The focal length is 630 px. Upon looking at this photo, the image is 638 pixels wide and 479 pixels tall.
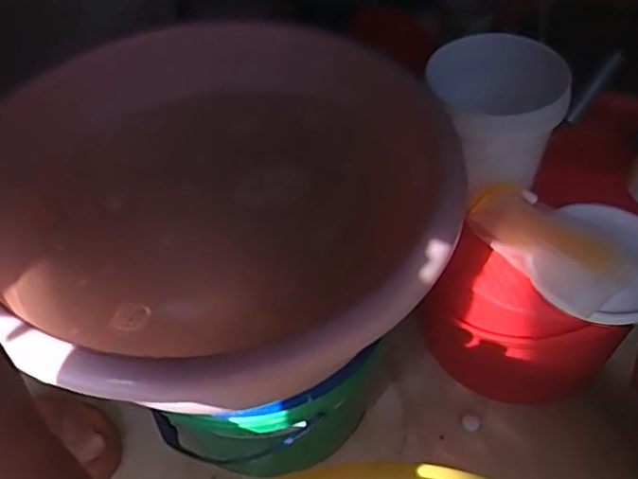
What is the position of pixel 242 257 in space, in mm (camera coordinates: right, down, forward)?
(-61, 15, 505)

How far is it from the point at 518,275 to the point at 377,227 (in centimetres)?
16.5

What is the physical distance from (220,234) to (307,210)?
2.98 inches

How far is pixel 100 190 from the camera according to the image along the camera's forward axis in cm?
52.4

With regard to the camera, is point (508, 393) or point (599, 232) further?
point (508, 393)

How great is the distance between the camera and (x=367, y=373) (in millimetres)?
721

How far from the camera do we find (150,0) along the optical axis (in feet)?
5.073

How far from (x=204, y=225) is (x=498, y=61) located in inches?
12.17

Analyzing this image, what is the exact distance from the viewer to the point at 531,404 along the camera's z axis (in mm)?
698

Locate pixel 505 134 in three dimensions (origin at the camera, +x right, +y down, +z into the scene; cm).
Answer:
(15.5, -8.7, 52.2)

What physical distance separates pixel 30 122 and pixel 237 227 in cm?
19.7

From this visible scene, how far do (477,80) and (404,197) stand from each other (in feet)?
0.689

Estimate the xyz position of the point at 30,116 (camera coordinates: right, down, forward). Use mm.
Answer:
(-242, -103, 527)

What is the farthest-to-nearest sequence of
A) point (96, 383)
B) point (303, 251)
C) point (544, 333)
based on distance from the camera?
point (544, 333) → point (303, 251) → point (96, 383)

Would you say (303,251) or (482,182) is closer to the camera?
(303,251)

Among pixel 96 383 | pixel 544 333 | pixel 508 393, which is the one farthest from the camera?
pixel 508 393

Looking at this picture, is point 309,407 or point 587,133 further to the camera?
point 587,133

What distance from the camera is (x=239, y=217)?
1.693 feet

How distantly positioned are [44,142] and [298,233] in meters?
0.234

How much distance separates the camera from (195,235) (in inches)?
20.37

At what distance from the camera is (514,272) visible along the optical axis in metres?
0.553

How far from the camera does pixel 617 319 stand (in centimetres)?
52.1

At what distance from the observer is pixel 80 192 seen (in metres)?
0.528
